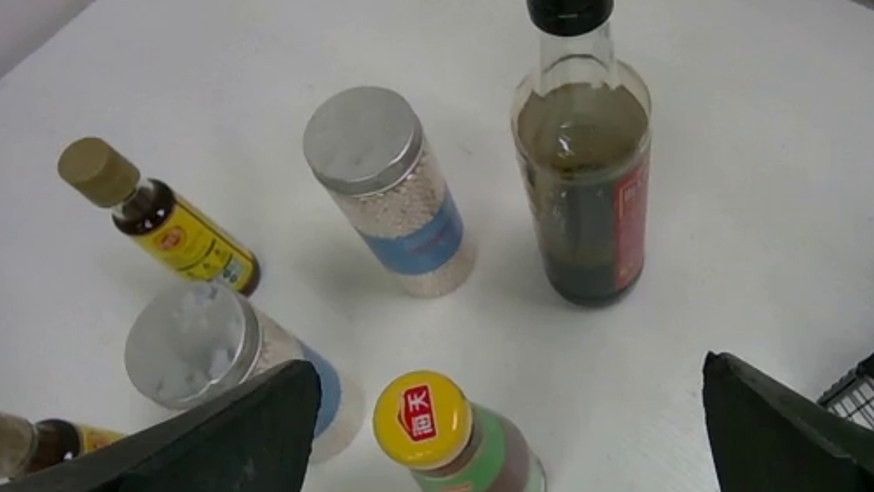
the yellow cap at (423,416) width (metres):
0.03
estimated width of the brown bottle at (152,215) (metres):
0.03
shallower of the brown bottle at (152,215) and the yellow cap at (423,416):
yellow cap
